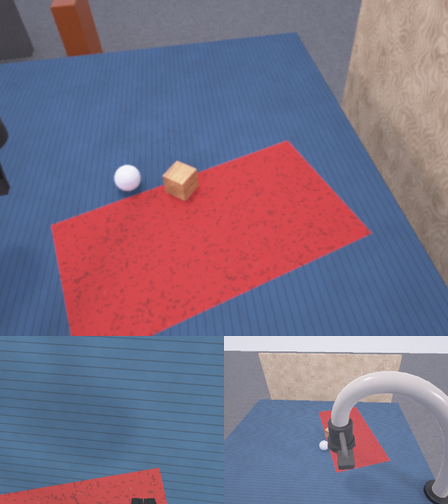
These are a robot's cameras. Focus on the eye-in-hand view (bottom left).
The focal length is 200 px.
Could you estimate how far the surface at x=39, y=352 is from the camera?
229 mm

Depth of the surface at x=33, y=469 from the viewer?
271 mm

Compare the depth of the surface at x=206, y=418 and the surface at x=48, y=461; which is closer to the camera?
the surface at x=206, y=418

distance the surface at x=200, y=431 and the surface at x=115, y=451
104 mm

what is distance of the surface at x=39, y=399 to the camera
244 mm

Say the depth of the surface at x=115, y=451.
247 mm

